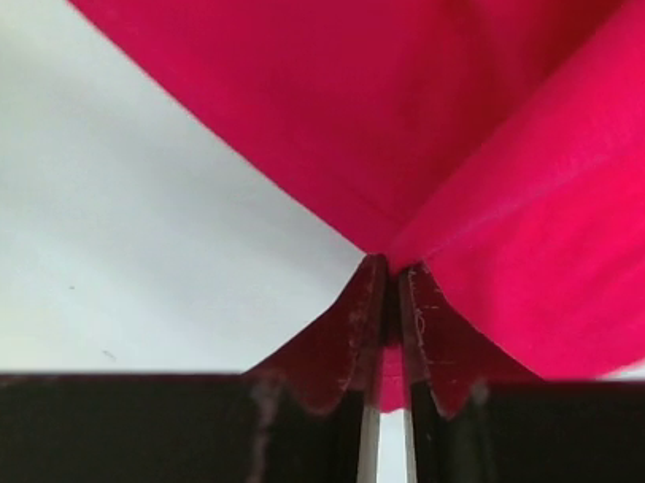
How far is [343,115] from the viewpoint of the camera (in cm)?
18.6

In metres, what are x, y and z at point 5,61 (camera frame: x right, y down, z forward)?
(-0.113, -0.065, 0.231)

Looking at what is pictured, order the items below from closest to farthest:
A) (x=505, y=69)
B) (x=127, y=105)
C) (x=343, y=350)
1. (x=343, y=350)
2. (x=505, y=69)
3. (x=127, y=105)

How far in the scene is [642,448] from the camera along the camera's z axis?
0.100 feet

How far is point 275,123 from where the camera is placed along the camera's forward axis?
20.0 centimetres

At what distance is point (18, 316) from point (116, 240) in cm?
9.7

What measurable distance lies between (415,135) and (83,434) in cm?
15.4

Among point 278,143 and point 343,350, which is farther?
point 278,143

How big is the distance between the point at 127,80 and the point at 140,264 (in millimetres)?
86

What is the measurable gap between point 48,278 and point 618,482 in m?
0.305

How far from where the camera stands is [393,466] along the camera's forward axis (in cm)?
28.9

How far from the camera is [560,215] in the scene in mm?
169

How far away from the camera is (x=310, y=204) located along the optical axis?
210 mm

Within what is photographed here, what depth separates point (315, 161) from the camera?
0.658 feet

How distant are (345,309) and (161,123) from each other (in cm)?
14.0

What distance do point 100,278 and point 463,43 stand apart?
0.199 meters

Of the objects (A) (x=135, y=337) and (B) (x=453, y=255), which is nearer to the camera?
(B) (x=453, y=255)

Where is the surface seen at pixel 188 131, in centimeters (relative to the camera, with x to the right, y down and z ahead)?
(-4.6, -3.9, 21.9)

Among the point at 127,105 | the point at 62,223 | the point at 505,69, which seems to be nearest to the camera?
the point at 505,69

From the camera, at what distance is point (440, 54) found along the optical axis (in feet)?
0.532

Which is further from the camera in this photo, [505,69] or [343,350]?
[505,69]

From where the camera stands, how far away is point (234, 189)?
22.8cm

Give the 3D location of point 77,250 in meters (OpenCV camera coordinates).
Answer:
(-0.105, 0.003, 0.281)
